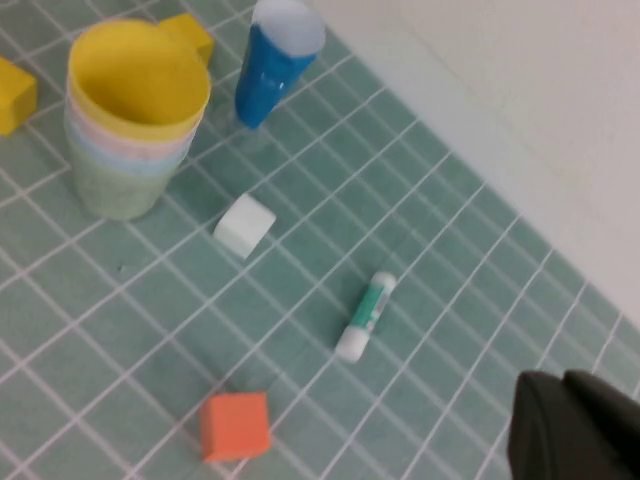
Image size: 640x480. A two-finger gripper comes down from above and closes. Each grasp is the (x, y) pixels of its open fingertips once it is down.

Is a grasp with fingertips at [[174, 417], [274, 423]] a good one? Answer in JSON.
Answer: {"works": true}

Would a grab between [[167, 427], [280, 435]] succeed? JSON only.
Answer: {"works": true}

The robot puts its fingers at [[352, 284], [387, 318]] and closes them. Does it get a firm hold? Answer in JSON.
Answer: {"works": true}

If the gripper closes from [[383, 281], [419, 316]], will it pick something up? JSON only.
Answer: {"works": false, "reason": "finger_hits_object"}

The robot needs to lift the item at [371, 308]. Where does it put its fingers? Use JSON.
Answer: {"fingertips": [[343, 302], [381, 330]]}

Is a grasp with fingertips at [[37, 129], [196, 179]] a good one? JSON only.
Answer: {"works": false, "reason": "slips"}

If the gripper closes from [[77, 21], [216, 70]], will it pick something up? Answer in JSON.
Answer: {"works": false, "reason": "slips"}

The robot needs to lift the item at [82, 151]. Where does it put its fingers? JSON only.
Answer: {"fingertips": [[56, 76], [206, 126]]}

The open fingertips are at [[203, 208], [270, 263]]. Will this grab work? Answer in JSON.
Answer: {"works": false, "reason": "blocked"}

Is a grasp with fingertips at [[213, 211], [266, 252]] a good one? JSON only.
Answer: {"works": true}

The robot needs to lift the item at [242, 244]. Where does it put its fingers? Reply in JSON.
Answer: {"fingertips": [[212, 211], [267, 253]]}

